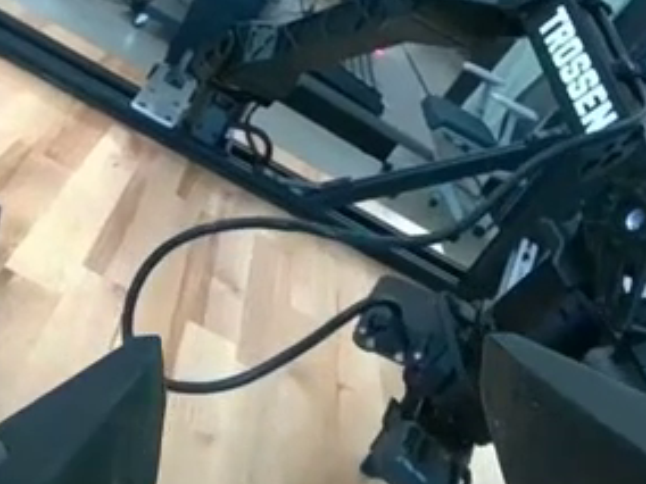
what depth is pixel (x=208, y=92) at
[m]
0.742 m

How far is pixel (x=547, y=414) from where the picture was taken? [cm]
8.9 cm

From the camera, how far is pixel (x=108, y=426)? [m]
0.076 m

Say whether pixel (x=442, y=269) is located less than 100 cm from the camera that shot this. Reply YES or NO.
YES

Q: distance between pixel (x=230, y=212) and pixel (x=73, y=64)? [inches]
9.2 in

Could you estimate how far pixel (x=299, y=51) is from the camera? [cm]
66.8 cm

